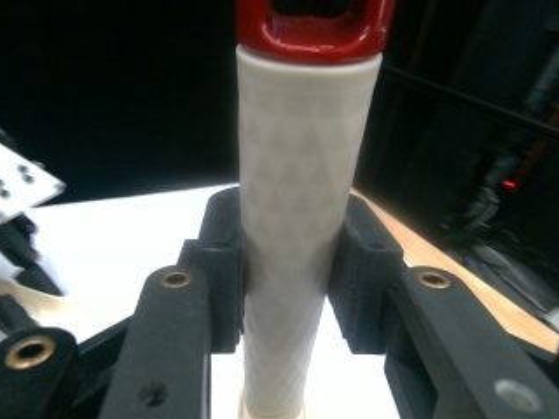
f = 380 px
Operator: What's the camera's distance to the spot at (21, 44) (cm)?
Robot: 48.1cm.
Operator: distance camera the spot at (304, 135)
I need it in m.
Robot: 0.070m.
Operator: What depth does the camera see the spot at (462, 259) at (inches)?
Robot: 72.3in.
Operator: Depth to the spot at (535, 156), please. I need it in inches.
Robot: 68.4in.
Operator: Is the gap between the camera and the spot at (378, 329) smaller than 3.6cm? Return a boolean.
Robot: False
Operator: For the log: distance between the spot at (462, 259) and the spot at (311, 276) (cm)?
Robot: 195.2cm.
